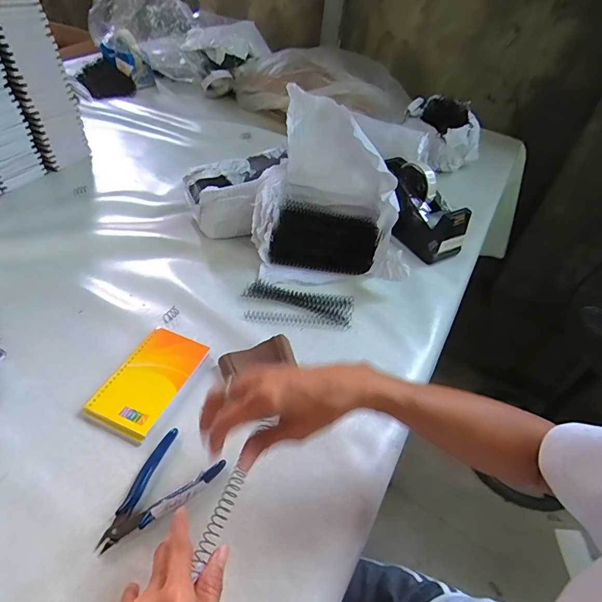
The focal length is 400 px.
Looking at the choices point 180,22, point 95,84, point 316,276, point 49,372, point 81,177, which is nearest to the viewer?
point 49,372

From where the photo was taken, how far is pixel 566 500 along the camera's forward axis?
1.038 ft

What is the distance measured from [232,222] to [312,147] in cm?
17.3

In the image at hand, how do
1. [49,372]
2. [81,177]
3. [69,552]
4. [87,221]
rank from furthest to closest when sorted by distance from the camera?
[81,177] > [87,221] > [49,372] > [69,552]

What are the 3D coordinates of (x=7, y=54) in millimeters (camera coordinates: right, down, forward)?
(-466, -391, 631)

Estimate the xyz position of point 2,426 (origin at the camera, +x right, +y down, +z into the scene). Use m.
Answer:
(-0.319, 0.135, 0.425)

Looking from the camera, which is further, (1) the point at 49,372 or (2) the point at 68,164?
(2) the point at 68,164

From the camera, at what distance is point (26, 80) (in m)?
0.668

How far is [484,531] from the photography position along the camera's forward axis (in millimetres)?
1127

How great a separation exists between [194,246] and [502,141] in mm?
963

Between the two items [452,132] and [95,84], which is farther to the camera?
[95,84]

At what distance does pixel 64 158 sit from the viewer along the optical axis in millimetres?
775

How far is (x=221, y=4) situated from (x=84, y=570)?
170.7 centimetres

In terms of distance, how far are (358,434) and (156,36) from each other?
1.098m

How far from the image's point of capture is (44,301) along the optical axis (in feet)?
1.811

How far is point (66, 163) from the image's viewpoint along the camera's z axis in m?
0.784

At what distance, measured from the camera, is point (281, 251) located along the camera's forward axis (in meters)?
0.650

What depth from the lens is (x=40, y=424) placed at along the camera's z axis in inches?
16.90

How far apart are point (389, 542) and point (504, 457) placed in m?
0.992

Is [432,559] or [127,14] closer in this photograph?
[127,14]

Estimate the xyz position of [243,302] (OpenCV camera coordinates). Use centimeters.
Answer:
(-8.4, 0.2, 58.0)

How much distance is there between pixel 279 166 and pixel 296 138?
5.0cm

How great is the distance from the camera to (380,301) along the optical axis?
0.610m
